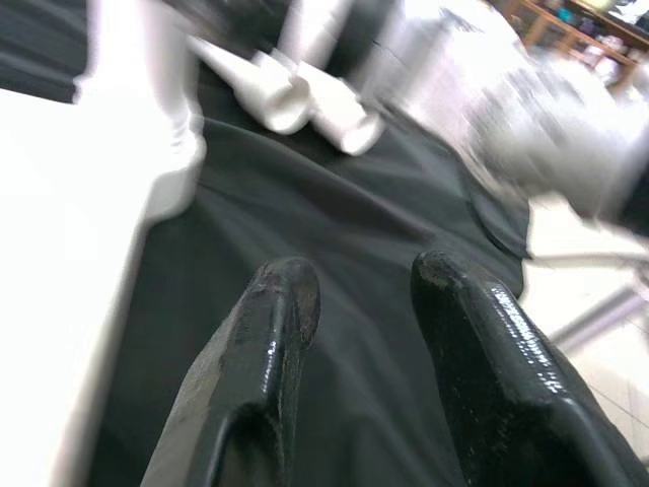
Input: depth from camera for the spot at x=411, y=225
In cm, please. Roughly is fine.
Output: It's roughly 28 centimeters from the lens.
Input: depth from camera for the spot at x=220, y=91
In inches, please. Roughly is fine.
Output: The camera is 13 inches from the spot at x=220, y=91.
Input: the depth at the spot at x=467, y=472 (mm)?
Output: About 67 millimeters from the camera.
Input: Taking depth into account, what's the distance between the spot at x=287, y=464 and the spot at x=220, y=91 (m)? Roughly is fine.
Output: Roughly 0.31 meters.
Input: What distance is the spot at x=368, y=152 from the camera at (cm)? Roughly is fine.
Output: It's roughly 35 centimeters from the lens.
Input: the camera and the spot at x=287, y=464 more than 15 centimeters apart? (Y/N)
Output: N.
